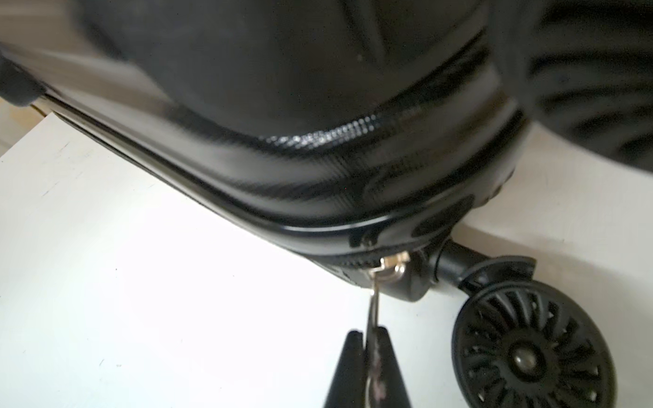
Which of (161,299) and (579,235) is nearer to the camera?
(579,235)

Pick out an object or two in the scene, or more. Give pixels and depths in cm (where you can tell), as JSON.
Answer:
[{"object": "zipper slider", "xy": [390, 271]}, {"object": "caster wheel", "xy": [531, 359], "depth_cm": 12.4}]

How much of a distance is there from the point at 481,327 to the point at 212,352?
0.526ft

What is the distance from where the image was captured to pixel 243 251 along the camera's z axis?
241 millimetres

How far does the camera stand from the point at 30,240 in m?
0.362

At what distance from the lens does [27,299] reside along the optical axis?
0.313 m

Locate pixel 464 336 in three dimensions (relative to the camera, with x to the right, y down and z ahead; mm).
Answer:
(61, 53, 137)

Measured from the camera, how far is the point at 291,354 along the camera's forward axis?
190 mm

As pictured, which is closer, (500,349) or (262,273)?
(500,349)

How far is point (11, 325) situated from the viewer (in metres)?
0.304

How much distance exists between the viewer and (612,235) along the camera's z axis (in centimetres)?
14.7

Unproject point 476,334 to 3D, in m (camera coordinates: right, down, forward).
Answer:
(0.065, 0.052, 0.136)

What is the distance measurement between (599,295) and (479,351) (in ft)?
0.213

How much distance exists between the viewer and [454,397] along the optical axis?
14.9 centimetres

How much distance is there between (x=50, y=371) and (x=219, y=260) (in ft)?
0.464

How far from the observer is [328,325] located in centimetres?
18.8

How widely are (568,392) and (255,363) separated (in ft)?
0.507

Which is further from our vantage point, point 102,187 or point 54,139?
point 54,139
